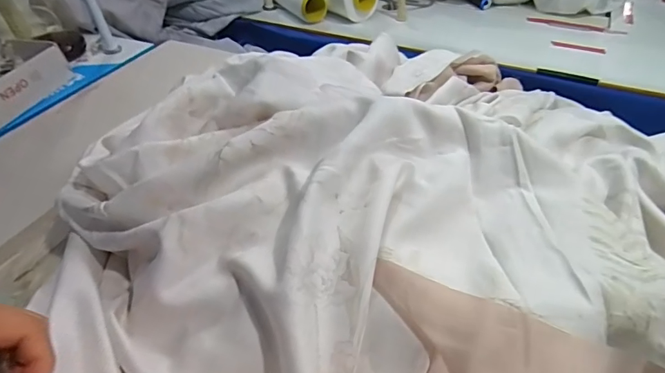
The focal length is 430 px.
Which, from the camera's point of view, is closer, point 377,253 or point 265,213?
point 377,253

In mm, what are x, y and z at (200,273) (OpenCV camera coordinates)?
(-104, 69, 354)

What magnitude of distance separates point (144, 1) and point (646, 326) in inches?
36.26

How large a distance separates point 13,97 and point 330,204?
0.540 m

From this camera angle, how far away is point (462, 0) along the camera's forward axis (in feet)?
2.989

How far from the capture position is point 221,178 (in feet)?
1.281

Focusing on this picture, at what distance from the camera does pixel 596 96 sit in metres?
0.628

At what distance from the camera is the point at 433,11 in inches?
34.63

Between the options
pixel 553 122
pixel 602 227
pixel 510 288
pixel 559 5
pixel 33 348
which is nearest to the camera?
pixel 33 348

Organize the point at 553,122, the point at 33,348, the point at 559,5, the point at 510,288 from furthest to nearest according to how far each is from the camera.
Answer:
the point at 559,5 > the point at 553,122 > the point at 510,288 > the point at 33,348

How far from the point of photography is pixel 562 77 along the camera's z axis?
659 millimetres

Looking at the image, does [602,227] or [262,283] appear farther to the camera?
[602,227]

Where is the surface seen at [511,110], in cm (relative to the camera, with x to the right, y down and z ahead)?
(20.9, -8.8, 48.6)

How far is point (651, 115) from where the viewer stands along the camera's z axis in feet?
2.010

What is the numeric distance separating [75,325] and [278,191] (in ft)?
0.590

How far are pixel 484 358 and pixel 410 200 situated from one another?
0.458 feet

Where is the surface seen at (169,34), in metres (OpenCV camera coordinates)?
(-0.305, -0.288, 0.845)

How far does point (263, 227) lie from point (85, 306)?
0.469 ft

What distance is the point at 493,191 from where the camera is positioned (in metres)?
0.397

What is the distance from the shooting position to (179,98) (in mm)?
439

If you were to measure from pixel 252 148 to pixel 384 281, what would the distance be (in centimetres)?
17.0

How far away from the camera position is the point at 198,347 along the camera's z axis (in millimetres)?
324

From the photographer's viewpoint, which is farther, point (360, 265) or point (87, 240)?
point (87, 240)
